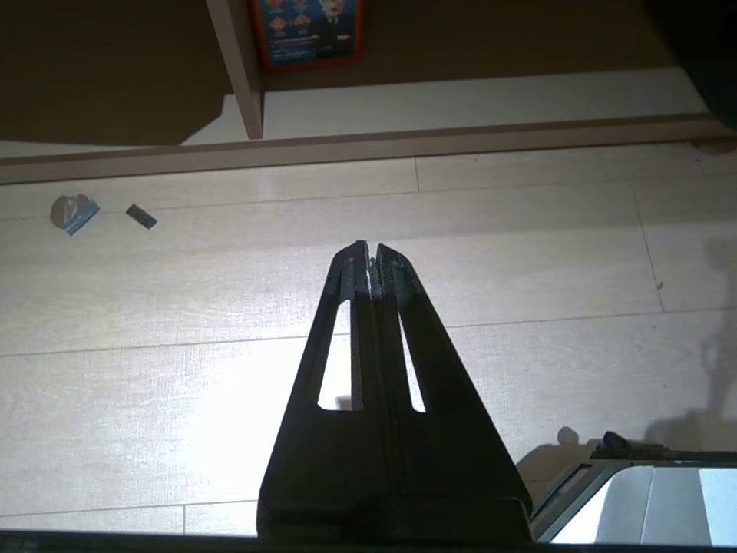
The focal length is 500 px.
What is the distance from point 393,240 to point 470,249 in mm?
108

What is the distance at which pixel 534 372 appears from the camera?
26.15 inches

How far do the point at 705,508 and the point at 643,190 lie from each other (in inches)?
19.07

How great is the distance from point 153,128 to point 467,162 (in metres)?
0.44

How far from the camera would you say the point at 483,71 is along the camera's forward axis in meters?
0.69

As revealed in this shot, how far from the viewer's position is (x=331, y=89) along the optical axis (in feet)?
2.21

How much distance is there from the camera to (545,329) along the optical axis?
2.235 ft

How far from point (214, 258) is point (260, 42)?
11.33 inches

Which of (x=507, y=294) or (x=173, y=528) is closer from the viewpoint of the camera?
(x=173, y=528)

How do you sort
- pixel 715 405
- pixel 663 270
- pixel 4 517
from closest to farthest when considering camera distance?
pixel 4 517, pixel 715 405, pixel 663 270

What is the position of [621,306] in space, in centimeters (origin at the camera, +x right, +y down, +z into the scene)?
(33.8, 4.1, 69.7)

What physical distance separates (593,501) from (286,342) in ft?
1.28

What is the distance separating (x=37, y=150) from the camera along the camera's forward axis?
62.6 cm

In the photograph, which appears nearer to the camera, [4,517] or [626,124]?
[4,517]

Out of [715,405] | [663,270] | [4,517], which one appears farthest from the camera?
[663,270]

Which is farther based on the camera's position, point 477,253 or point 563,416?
point 477,253

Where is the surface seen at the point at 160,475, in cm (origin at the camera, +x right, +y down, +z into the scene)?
(-25.8, 24.6, 59.2)

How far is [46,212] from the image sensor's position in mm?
678

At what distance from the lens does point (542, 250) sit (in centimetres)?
71.2

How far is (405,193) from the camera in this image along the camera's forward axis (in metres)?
0.72

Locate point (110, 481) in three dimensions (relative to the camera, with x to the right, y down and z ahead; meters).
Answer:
(-0.319, 0.255, 0.586)

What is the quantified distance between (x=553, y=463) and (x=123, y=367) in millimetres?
560

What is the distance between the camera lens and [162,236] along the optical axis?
0.68 meters
